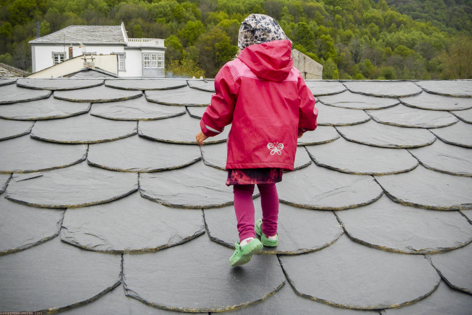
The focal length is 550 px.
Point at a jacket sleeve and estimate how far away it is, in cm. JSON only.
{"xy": [220, 104], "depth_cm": 221.1}
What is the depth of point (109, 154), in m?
2.451
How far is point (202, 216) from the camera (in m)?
2.218
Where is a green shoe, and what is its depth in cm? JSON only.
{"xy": [245, 252], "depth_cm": 201.6}
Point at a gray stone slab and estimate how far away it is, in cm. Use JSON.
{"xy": [359, 276], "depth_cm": 202.3}
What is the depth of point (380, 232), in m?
2.211
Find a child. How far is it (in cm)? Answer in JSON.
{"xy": [259, 125], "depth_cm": 220.1}
